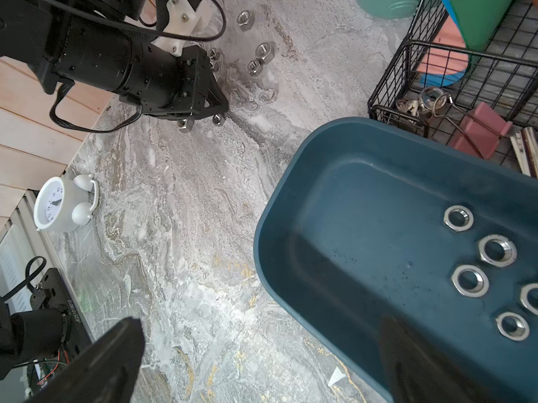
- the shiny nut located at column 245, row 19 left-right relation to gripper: left
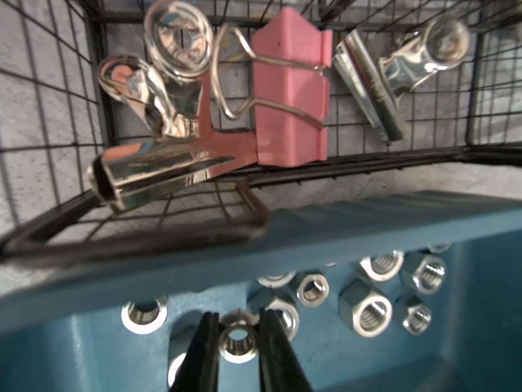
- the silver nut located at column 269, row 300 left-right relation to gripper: right
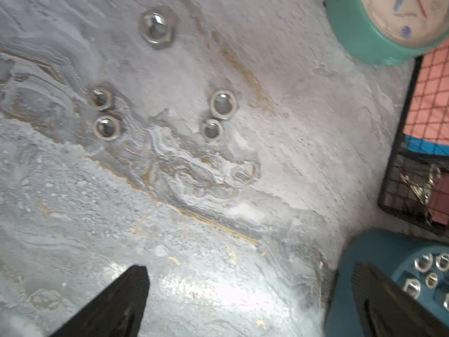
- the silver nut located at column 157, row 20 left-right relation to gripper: left
